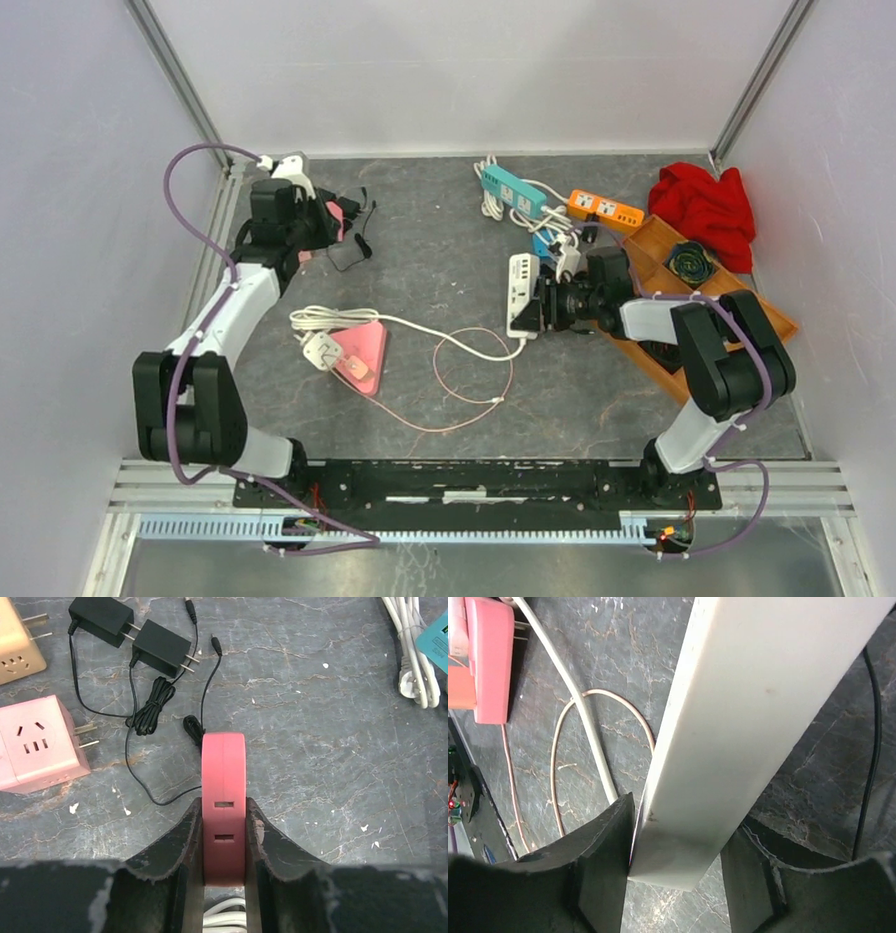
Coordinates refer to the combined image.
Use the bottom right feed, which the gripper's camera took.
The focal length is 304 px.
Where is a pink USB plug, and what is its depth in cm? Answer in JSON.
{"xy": [449, 686], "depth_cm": 30.0}
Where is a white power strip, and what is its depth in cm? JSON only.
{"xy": [761, 702], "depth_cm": 7.3}
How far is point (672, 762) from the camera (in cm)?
8.6
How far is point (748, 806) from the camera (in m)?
0.096
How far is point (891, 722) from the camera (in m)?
0.112
